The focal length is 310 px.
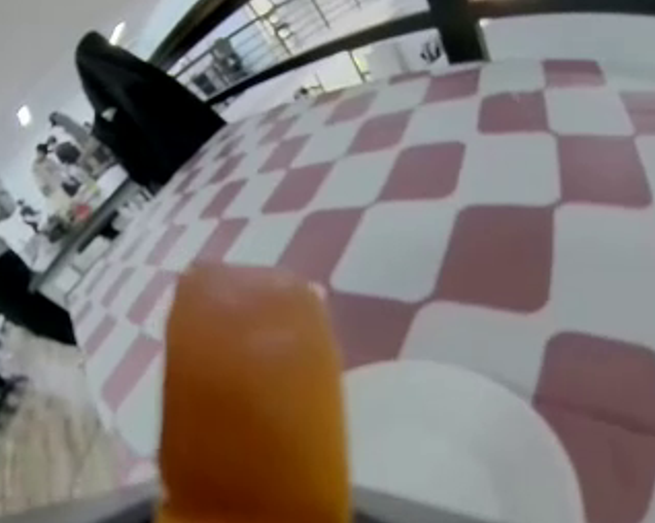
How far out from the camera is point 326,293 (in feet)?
0.731

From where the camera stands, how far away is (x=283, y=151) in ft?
1.464

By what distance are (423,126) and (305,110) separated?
270 mm

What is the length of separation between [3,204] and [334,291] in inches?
66.58

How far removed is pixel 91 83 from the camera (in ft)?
1.895

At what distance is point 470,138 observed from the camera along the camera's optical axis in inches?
11.00

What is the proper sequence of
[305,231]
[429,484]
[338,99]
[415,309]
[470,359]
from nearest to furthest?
1. [429,484]
2. [470,359]
3. [415,309]
4. [305,231]
5. [338,99]

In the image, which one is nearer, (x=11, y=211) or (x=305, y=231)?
(x=305, y=231)

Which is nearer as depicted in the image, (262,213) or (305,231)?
(305,231)

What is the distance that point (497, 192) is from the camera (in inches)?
8.82

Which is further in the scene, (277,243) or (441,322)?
(277,243)

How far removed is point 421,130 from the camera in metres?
0.322

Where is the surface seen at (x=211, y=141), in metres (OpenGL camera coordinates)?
(-0.269, 0.306, -0.724)

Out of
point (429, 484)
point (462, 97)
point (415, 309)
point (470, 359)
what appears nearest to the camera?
point (429, 484)

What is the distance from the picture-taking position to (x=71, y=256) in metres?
0.969

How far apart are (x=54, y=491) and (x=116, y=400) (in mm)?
1639

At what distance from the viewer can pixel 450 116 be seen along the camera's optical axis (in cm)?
31.9

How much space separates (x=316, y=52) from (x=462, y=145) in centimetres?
48.8

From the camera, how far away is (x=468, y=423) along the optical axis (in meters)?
0.120

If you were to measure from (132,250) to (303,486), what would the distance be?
56.0 cm

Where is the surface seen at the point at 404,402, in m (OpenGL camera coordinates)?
(0.038, -0.063, -0.136)

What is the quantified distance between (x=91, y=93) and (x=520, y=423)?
36.24 inches

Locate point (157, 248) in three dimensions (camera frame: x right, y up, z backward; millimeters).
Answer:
(-257, 29, -433)
